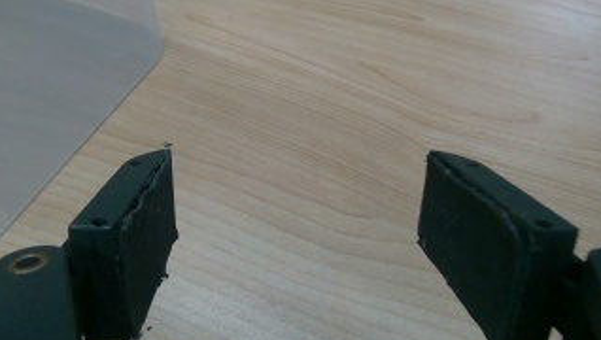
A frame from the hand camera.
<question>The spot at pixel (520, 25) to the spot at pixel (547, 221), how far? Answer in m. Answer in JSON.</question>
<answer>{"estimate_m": 0.247}</answer>
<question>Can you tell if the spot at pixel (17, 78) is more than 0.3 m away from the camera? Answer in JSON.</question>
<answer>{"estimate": false}</answer>
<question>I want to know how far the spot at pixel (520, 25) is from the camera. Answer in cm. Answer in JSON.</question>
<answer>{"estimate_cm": 27.3}</answer>
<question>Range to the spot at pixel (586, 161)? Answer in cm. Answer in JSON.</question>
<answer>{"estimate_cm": 21.4}</answer>
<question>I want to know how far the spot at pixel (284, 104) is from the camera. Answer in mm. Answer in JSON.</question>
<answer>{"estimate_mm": 221}</answer>
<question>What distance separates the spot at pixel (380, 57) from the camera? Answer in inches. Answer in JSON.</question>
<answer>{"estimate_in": 9.7}</answer>
